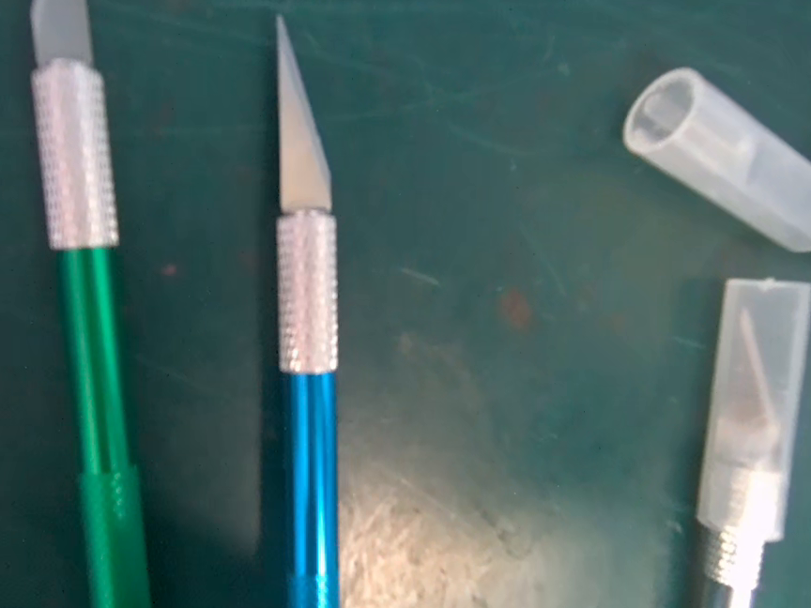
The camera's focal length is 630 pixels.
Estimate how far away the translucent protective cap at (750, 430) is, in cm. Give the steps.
Physical size ≈ 4.1 cm
Endpoints: (737, 536), (770, 281)
Apparent size = √((770 − 737)² + (536 − 281)²) = 257 px
Depth = focal length × physical size / apparent size = 630 × 4.1 / 257 = 10.1 cm
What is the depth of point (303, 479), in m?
0.087
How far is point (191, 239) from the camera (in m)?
0.085
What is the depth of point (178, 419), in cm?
8.7
